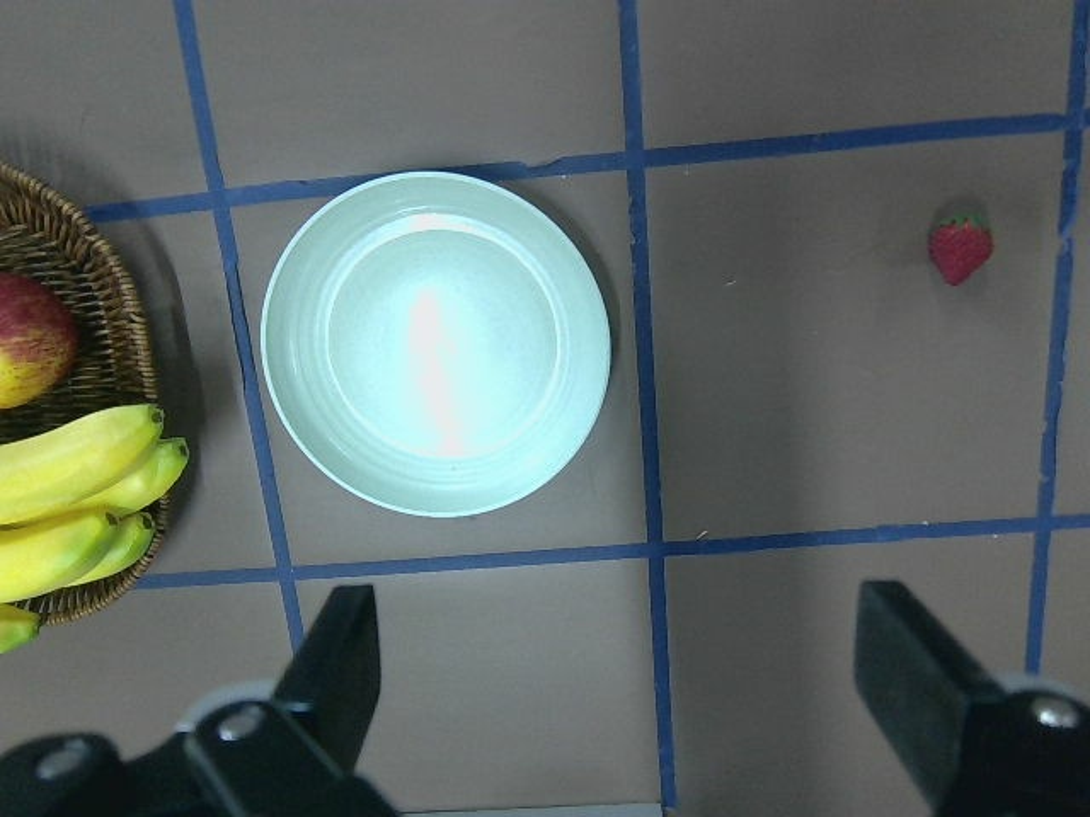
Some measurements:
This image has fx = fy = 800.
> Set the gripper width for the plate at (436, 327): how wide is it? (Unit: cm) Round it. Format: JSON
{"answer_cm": 20}
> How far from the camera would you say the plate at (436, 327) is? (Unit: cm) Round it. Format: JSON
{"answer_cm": 46}
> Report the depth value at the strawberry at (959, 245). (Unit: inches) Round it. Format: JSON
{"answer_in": 17}
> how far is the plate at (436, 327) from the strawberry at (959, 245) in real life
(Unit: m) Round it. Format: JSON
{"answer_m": 0.29}
